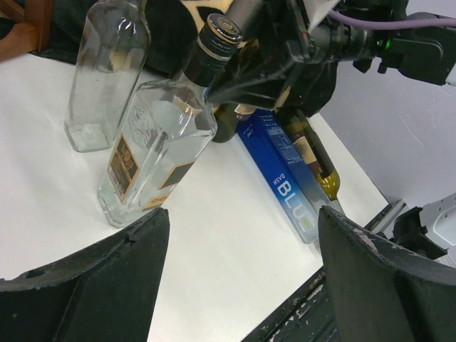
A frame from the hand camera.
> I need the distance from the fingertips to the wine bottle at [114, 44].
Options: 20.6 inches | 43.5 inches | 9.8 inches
9.8 inches
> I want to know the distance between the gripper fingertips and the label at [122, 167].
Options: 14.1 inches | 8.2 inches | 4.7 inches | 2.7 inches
8.2 inches
